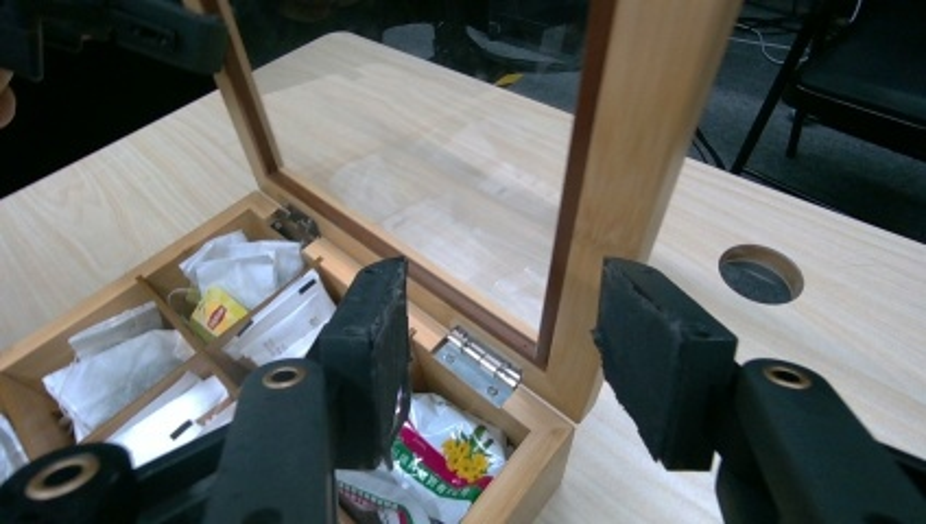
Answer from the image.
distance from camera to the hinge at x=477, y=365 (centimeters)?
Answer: 20.0 cm.
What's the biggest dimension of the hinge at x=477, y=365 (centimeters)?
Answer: 3.8 cm.
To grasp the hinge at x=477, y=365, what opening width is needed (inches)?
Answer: 0.6 in.
